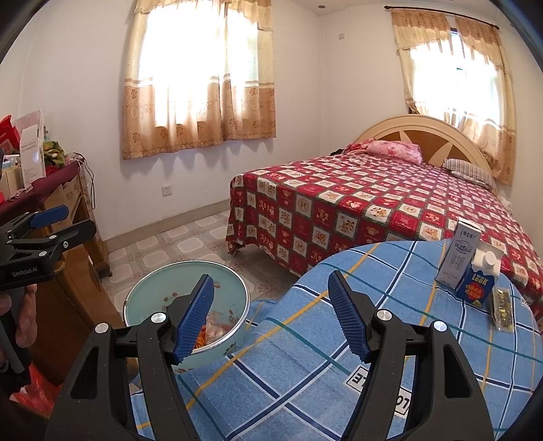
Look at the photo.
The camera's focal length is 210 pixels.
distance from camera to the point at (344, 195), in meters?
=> ~0.74m
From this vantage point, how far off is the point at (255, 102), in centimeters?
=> ~184cm
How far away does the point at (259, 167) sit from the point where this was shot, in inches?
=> ~89in
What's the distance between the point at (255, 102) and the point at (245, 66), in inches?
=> ~16in
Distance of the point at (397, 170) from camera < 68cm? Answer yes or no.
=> no
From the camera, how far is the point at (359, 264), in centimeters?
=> ~36cm
